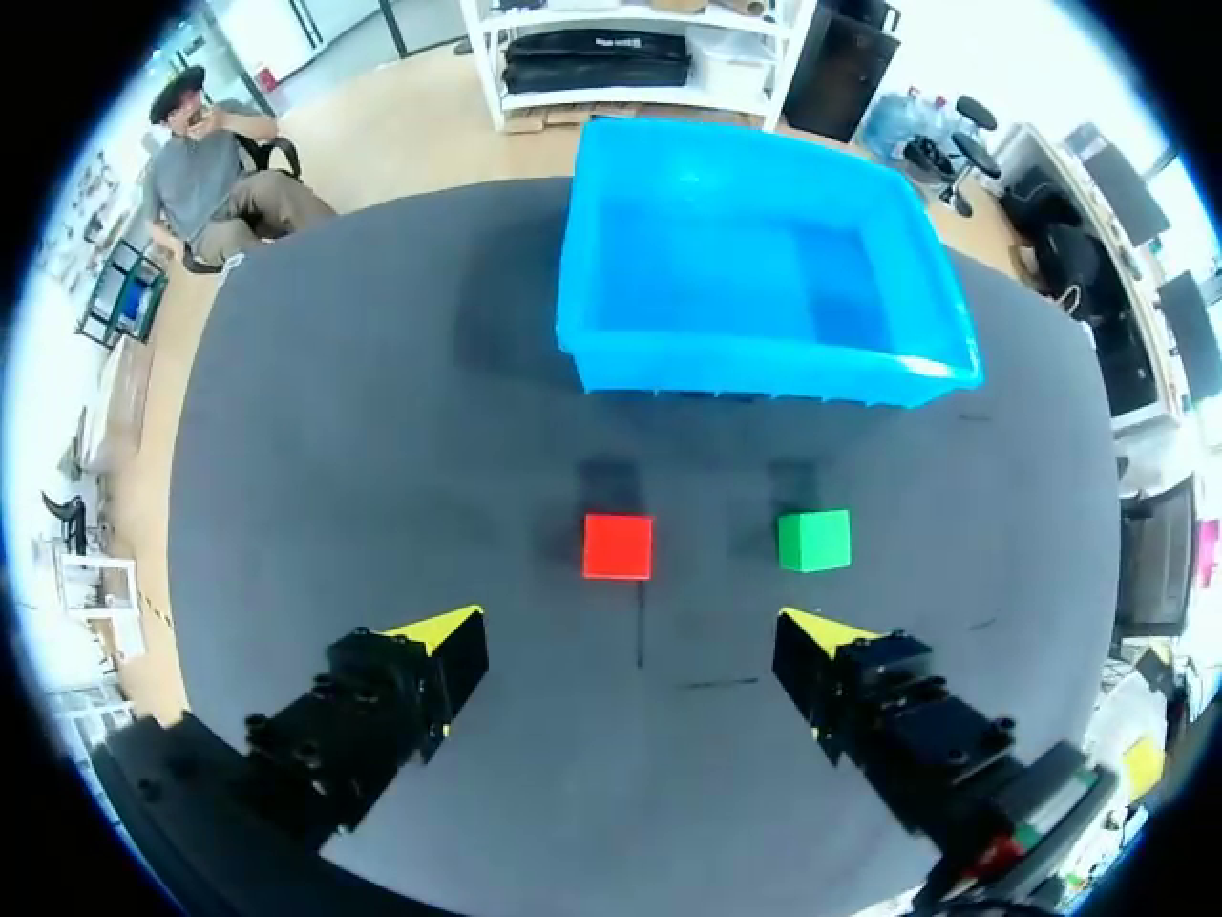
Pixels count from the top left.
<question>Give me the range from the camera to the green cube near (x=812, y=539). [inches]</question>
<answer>It's roughly 7.1 inches from the lens.</answer>
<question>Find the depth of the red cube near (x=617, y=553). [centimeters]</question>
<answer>17.9 centimeters, roughly.</answer>
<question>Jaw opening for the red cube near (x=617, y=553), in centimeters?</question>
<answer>Close to 2.9 centimeters.</answer>
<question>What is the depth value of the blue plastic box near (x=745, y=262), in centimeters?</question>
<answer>I'd say 23.2 centimeters.</answer>
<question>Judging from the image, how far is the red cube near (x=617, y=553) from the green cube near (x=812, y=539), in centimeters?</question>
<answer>9.5 centimeters or so.</answer>
